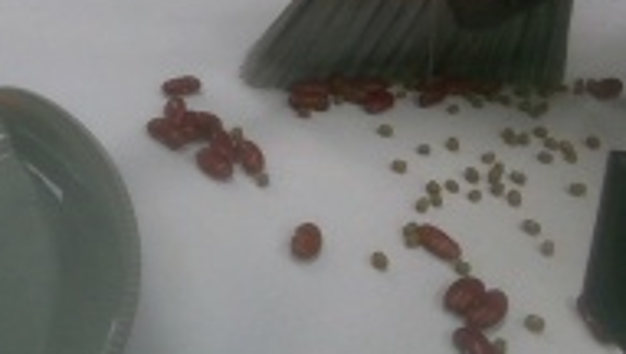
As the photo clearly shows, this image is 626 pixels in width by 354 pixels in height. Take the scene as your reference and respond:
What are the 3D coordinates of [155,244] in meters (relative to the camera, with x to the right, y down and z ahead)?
(-0.048, 0.021, 0.215)

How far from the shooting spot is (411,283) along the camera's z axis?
8.89 inches

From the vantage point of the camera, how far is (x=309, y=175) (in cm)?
25.4

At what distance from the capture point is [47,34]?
0.287 metres

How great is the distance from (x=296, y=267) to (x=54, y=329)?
0.075 m

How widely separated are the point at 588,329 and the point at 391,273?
0.059 m

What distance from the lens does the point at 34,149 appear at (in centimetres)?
21.9

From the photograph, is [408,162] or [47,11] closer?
[408,162]

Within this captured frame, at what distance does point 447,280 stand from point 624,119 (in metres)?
0.140

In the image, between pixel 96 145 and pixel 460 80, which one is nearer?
pixel 96 145

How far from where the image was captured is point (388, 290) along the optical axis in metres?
0.222

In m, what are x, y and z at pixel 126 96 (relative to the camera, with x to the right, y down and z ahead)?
(-0.072, -0.031, 0.266)

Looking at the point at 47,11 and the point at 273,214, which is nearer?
the point at 273,214

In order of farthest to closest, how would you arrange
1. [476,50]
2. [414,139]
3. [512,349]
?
[476,50], [414,139], [512,349]

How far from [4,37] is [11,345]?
153 millimetres

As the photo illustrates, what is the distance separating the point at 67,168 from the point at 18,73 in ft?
0.249

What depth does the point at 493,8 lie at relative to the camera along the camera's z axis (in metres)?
0.266

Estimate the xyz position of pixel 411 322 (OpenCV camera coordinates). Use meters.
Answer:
(0.027, 0.042, 0.214)

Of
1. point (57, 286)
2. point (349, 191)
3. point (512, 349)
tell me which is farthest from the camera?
point (349, 191)

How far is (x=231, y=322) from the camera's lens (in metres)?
0.200

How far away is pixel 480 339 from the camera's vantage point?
8.28 inches

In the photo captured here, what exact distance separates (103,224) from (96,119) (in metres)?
0.074

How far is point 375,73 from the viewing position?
0.998ft
